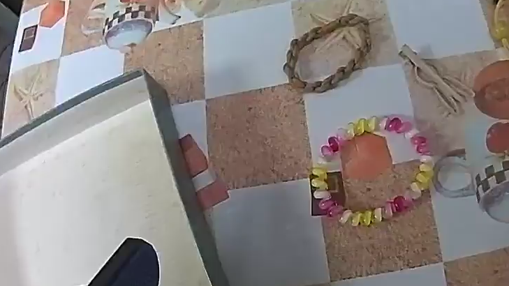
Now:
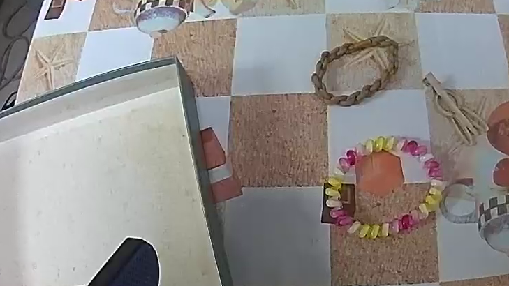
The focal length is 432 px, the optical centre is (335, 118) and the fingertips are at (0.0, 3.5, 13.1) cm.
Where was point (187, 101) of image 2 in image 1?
[161, 111]
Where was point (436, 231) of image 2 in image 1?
[433, 209]
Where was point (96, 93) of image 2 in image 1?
[74, 116]
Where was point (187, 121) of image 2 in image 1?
[161, 131]
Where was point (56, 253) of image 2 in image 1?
[58, 284]
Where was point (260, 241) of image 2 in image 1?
[252, 243]
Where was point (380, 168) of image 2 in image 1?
[365, 151]
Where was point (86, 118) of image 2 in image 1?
[69, 144]
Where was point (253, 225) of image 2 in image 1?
[244, 228]
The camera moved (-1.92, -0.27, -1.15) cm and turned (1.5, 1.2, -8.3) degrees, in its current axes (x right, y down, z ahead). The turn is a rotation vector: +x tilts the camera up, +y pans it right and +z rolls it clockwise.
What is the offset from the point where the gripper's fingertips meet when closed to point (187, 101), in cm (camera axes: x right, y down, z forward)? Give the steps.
In image 1: (161, 111)
Lens distortion: too large to triangulate
Depth ≈ 26.1 cm
Right of the camera ≈ -9.4 cm
Down from the camera ≈ -1.1 cm
From the fingertips = (right, down, depth) - fingertips = (-9.4, -1.1, 26.1) - (0.0, 3.5, 13.1) = (-9.4, -4.6, 13.0) cm
Is that point where the fingertips would close? no
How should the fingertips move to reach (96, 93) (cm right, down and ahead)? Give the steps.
In image 1: (74, 116)
Lens distortion: too large to triangulate
Depth ≈ 27.1 cm
Right of the camera ≈ -16.9 cm
Down from the camera ≈ -1.8 cm
From the fingertips = (right, down, depth) - fingertips = (-16.9, -1.8, 27.1) - (0.0, 3.5, 13.1) = (-16.9, -5.3, 14.0) cm
Is that point where the fingertips would close? no
